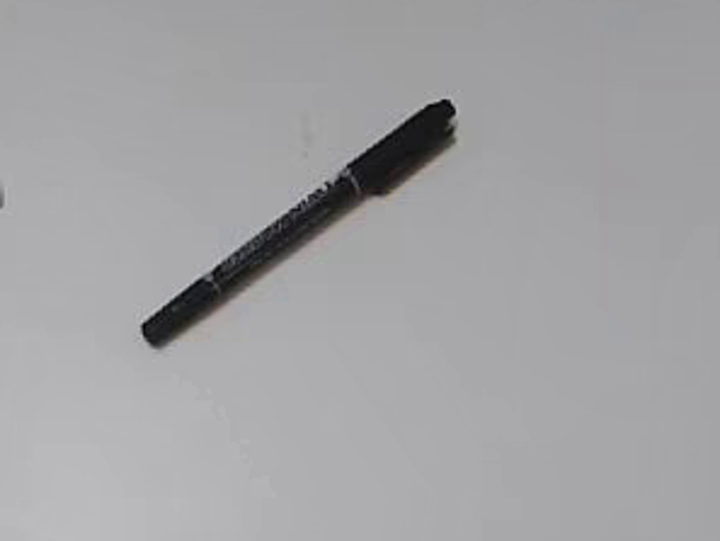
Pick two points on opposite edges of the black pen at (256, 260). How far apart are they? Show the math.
Physical size ≈ 13.5 cm
Edges: (148, 342), (454, 112)
Size in pixels = √((454 − 148)² + (342 − 112)²) = 383 px
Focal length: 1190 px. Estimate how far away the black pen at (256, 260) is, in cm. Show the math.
Depth = focal length × physical size ÷ size in pixels = 1190 × 13.5 ÷ 383 = 41.9 cm
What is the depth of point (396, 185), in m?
0.411
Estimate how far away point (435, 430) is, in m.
0.366
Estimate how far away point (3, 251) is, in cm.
39.7
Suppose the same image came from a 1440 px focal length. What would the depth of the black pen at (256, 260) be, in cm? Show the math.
Depth = focal length × physical size ÷ size in pixels = 1440 × 13.5 ÷ 383 = 50.8 cm
